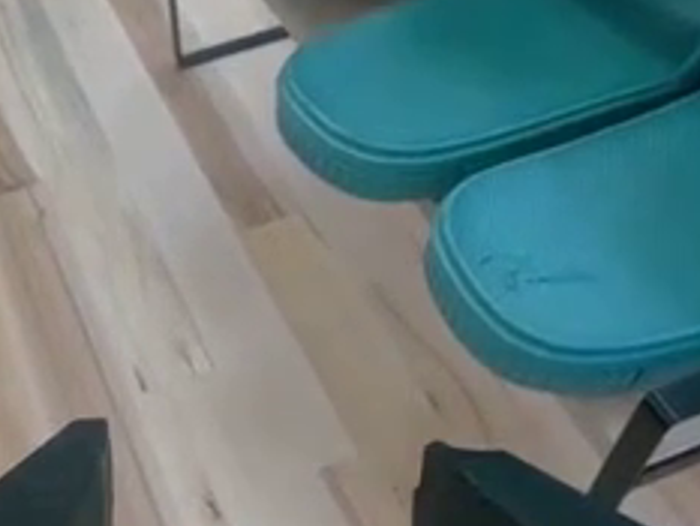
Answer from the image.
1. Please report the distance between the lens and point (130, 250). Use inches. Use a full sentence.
Seen from the camera, point (130, 250) lies at a depth of 20.9 inches.
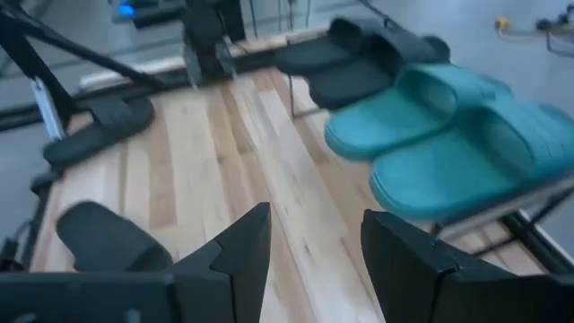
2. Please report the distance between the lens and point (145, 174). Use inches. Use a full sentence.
Seen from the camera, point (145, 174) lies at a depth of 22.5 inches.
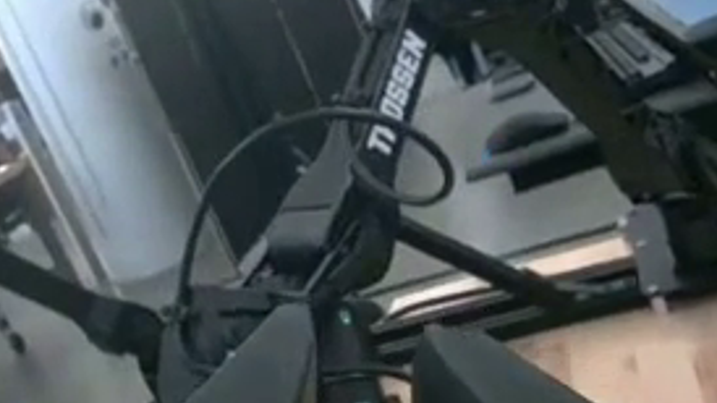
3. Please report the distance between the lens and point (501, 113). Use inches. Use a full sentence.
Seen from the camera, point (501, 113) lies at a depth of 61.3 inches.
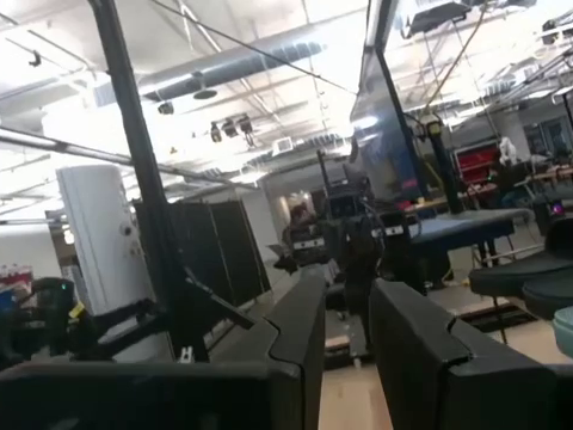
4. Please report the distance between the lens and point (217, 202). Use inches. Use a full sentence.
Seen from the camera, point (217, 202) lies at a depth of 211.8 inches.
